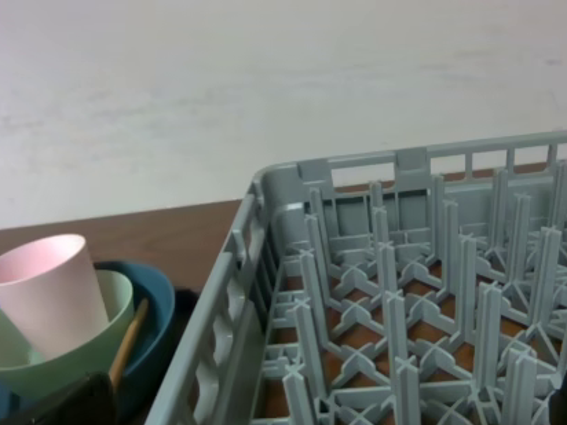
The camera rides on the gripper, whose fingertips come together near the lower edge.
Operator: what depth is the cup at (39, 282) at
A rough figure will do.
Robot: 31 cm
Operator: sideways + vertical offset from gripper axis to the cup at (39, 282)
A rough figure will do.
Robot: Left 20 cm, down 8 cm
